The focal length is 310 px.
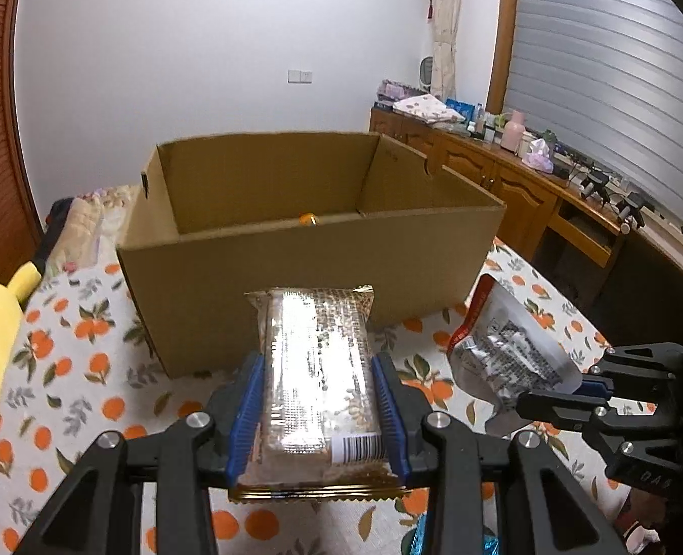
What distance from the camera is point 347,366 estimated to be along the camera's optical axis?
0.11 m

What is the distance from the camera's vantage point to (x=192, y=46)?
129.4cm

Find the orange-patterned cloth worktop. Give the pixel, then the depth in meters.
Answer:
(86, 364), 0.190 meters

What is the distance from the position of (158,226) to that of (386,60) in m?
2.31

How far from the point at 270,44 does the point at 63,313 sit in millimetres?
1967

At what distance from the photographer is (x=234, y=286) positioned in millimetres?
175

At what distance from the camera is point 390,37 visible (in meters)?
1.75

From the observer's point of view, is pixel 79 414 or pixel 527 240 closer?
pixel 79 414

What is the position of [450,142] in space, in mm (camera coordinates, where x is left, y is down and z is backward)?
(-611, -748, -1539)

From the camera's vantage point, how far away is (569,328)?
314mm

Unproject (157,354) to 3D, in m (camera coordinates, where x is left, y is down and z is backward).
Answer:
(0.127, 0.054, -0.183)

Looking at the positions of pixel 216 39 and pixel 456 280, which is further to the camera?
pixel 216 39

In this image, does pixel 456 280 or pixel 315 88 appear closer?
pixel 456 280

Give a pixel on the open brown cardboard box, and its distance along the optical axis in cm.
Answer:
(308, 268), 19.2 cm

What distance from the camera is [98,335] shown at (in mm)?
216

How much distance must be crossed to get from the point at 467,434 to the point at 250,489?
74 millimetres

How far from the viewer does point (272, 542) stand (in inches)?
5.02

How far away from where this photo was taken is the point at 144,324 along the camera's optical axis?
0.16m

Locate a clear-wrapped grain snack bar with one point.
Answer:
(318, 374)

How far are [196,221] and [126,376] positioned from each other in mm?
224
